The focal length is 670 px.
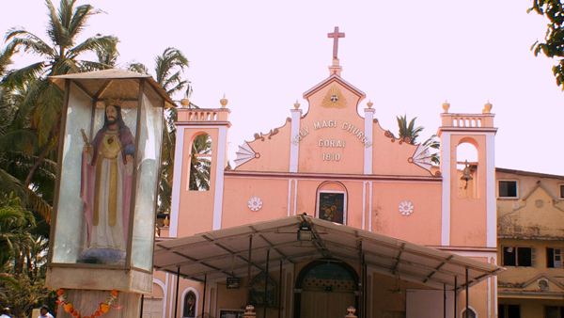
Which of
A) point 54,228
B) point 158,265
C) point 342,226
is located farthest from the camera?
point 158,265

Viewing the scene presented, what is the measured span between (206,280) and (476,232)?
8.23 meters

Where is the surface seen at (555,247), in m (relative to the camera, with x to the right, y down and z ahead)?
(10.18, 3.31, 24.98)

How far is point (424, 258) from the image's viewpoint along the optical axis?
51.2 ft

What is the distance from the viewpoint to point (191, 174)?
32281 mm

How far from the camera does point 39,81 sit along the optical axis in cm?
2275

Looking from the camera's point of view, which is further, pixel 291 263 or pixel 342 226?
pixel 291 263

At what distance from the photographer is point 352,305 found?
20.6m

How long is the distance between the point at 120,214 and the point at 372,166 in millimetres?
11596

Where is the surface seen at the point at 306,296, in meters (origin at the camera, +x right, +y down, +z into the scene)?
(0.78, 4.30, 20.92)

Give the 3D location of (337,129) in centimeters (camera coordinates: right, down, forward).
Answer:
(178, -94, 2134)

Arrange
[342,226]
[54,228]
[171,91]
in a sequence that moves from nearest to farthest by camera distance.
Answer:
1. [54,228]
2. [342,226]
3. [171,91]

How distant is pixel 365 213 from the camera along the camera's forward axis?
68.1ft

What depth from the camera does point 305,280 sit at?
68.9ft

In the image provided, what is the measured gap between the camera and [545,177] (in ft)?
83.6

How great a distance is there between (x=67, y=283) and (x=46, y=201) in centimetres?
1574

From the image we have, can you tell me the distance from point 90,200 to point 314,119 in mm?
11545

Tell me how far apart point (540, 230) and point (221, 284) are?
40.0 feet

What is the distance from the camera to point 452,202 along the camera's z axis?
2058 centimetres

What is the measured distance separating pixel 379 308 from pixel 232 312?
4.52 metres

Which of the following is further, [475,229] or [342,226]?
[475,229]

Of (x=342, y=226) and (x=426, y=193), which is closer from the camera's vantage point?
(x=342, y=226)

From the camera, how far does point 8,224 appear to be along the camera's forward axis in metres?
17.1
